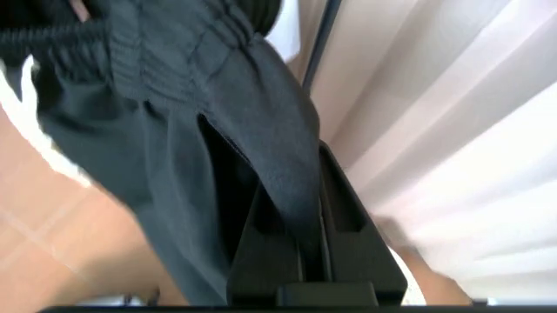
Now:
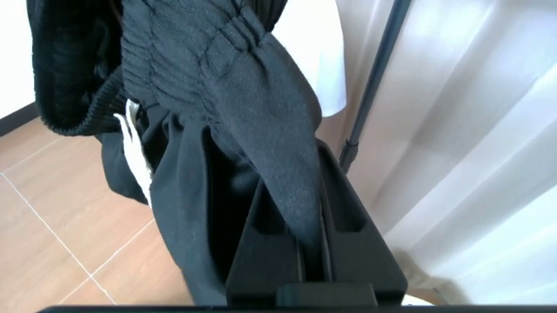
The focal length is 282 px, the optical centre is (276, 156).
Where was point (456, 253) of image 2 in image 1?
[398, 194]
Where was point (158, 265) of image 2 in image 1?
[110, 221]
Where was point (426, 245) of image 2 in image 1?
[373, 188]
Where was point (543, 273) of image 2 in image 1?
[465, 208]
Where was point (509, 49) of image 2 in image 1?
out of view
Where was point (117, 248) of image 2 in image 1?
[61, 207]
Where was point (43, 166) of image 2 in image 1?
out of view
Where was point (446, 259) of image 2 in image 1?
[389, 200]
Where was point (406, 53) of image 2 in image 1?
out of view
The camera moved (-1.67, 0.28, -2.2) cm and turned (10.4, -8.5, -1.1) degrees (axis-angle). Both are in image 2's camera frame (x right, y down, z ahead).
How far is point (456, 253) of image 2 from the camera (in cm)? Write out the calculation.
Match in image 1: (398, 194)
Lens distortion: small
Corrected for the turn = (398, 194) rotated by (-10.4, 8.5, 1.1) degrees = (457, 257)
Parallax in y = 257 - 253 = 4 px, too small to triangulate
Estimated depth: about 93.4 cm
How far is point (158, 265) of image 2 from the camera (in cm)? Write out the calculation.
Match in image 1: (110, 221)
Lens distortion: small
Corrected for the turn = (110, 221) rotated by (-10.4, 8.5, 1.1) degrees = (153, 268)
Parallax in x = 153 - 158 = -5 px, too small to triangulate
Estimated depth: about 117.7 cm
